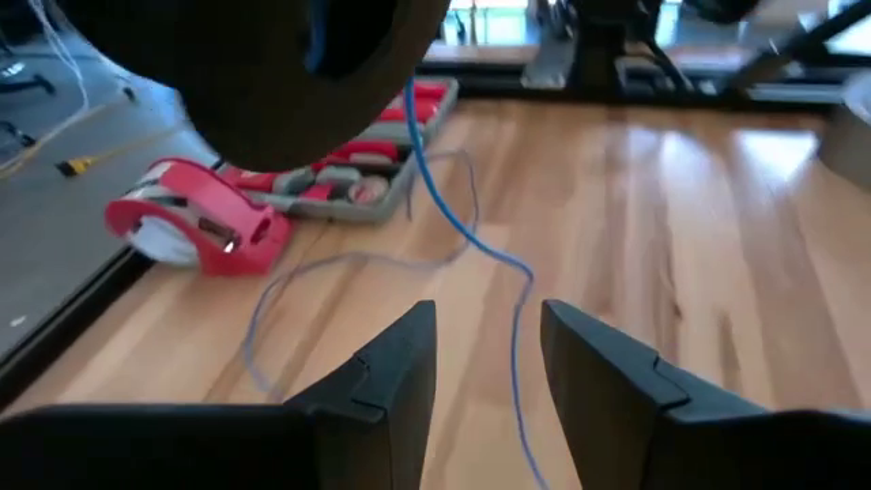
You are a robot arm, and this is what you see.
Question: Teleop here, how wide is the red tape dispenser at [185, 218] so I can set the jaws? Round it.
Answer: 12 centimetres

